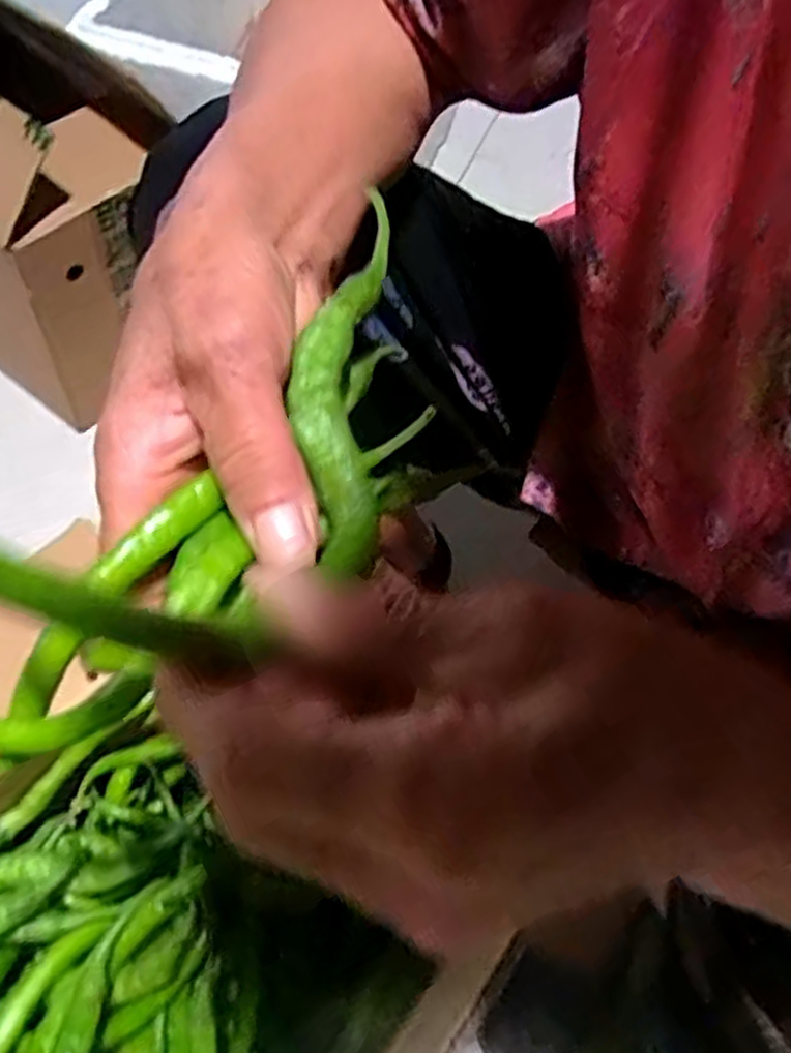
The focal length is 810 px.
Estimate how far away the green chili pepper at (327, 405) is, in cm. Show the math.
Opposite edges: (372, 189), (357, 574)
Actual size ≈ 11.4 cm
Size in the image = √((372 − 357)² + (574 − 189)²) = 385 px
Distance from the camera = focal length × actual size ÷ size in the image = 810 × 11.4 ÷ 385 = 24.0 cm
